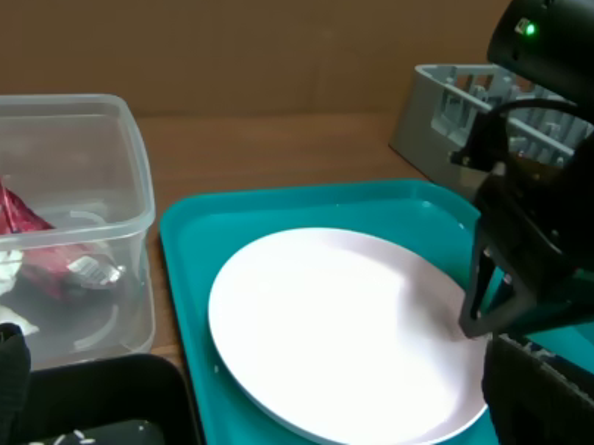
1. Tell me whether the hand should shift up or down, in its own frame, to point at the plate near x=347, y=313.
down
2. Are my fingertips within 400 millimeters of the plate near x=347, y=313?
yes
